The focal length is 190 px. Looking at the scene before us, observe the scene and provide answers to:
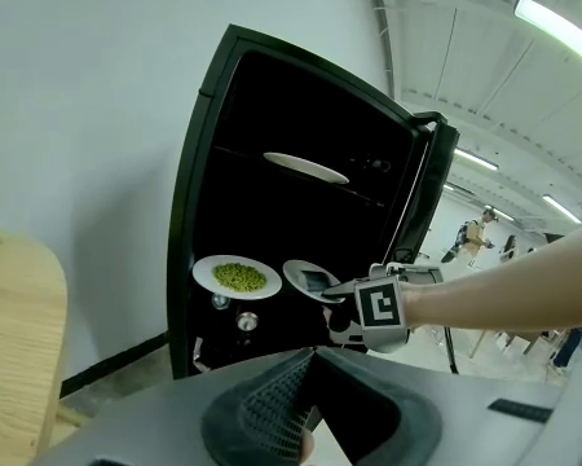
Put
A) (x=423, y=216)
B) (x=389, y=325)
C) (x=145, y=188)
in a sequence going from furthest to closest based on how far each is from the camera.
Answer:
(x=145, y=188) > (x=423, y=216) > (x=389, y=325)

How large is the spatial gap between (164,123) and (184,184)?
458 mm

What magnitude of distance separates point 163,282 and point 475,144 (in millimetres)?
4768

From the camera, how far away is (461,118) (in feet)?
6.92

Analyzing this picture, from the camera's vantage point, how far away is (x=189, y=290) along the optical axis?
289mm

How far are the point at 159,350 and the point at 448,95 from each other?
4.04 m

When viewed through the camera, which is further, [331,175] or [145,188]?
[145,188]

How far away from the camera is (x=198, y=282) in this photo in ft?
0.90

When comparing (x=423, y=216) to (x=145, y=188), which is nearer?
(x=423, y=216)

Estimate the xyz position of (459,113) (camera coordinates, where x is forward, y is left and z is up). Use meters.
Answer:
(2.103, -2.453, 1.890)

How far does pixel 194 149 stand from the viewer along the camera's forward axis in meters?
0.24

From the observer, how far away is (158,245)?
64.6 cm

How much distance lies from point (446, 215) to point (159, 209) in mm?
6801

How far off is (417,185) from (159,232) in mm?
767

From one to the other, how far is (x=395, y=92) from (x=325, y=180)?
10.661ft

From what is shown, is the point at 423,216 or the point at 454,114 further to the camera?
the point at 454,114

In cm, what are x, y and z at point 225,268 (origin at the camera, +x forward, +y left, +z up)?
(33.3, 11.5, -6.1)

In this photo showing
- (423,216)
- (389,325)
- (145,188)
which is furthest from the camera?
(145,188)

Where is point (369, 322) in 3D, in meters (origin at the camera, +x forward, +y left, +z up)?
(0.185, -0.083, -0.096)

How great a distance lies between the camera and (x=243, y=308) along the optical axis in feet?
1.65

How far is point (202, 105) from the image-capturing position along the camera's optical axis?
0.737 feet

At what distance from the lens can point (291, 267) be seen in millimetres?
386

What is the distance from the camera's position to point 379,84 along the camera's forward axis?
80.17 inches
